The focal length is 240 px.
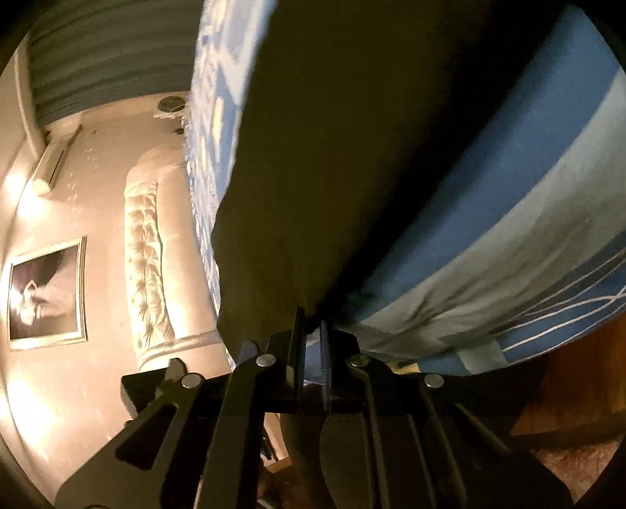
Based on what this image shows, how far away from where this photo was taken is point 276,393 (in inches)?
2.74

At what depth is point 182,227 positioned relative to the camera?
132.9 centimetres

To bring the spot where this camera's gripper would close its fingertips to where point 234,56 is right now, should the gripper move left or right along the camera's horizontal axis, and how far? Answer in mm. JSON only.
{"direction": "left", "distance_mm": 110}

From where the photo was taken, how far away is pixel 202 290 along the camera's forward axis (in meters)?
1.191

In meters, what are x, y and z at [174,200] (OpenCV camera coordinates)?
(-0.935, -0.349, 1.400)

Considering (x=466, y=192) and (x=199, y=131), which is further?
(x=199, y=131)

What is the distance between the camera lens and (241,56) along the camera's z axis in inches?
8.49

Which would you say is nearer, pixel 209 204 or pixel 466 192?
pixel 466 192

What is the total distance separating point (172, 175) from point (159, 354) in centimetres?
122.0

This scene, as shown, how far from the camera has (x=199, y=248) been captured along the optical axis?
1.297 metres

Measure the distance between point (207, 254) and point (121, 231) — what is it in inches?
44.85

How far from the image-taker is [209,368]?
1.013 metres

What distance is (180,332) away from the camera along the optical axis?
3.485ft

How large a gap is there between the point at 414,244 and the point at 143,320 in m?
1.462

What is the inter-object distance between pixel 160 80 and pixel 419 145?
10.718 ft

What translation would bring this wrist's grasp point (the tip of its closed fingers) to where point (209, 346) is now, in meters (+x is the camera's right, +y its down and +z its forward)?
(-0.524, 0.434, 0.927)

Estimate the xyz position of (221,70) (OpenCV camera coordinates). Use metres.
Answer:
(-0.168, -0.329, 0.321)

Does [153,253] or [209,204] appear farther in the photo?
[153,253]

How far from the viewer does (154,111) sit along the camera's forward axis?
207.0 cm

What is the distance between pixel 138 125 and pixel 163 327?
7.869 feet

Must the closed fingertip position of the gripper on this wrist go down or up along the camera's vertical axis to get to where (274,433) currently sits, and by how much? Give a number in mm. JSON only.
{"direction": "down", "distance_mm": 866}

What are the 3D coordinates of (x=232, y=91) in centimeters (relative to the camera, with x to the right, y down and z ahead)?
(-11.1, -22.1, 26.3)

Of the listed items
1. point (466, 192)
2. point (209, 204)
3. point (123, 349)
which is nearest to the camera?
point (466, 192)

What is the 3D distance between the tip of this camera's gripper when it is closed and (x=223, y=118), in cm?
35.9

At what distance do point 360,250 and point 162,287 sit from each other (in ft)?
4.574

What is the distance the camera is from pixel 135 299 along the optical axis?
1.125 meters

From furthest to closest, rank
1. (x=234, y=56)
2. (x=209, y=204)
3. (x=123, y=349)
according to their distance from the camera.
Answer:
(x=123, y=349) → (x=209, y=204) → (x=234, y=56)
